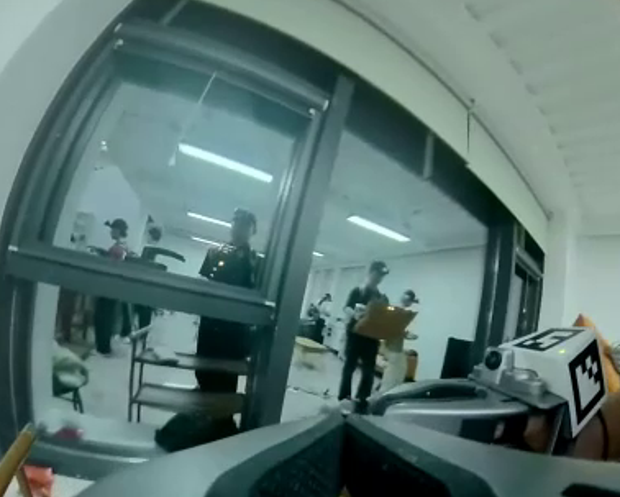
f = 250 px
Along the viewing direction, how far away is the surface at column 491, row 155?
about 1.47 m

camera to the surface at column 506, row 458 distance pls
about 0.04 m

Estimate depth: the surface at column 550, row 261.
about 1.89 m

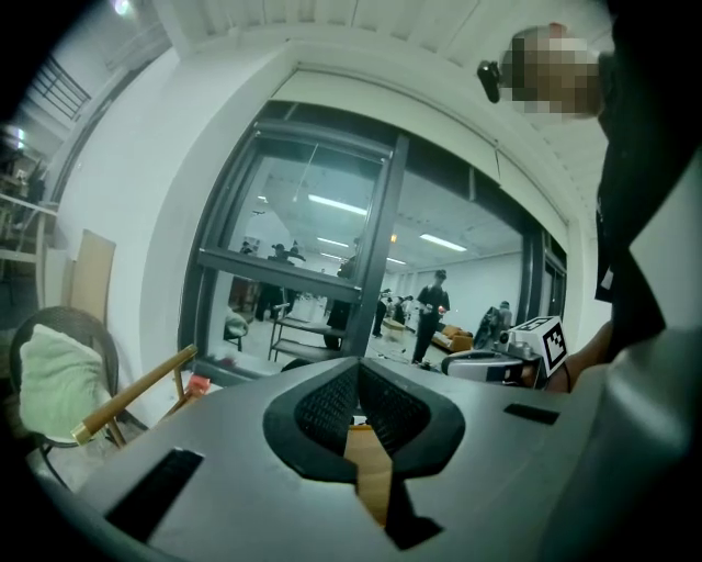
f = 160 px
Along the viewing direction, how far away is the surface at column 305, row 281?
about 0.75 m

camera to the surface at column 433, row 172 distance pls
about 1.14 m

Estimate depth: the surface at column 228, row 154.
about 0.64 m

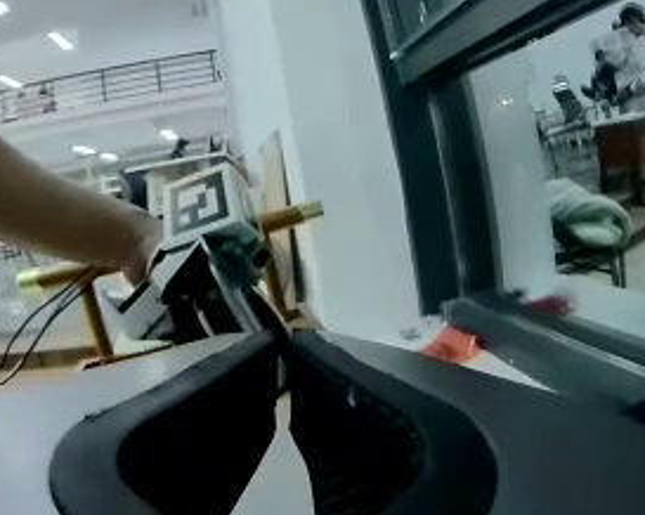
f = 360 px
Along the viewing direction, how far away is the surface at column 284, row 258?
about 1.15 m

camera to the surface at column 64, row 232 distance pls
about 0.27 m

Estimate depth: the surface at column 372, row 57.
about 0.80 m

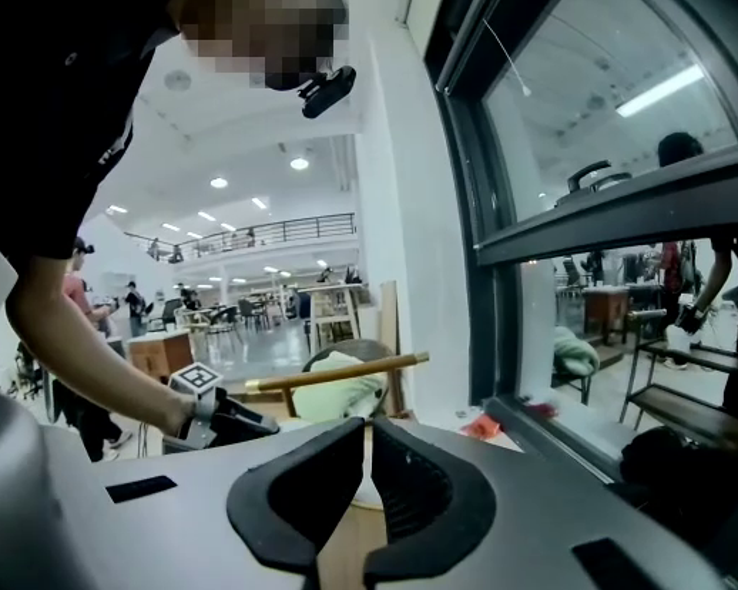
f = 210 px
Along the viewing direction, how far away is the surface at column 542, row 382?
about 0.86 m

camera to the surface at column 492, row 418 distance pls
about 0.71 m

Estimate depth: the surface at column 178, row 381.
about 0.25 m

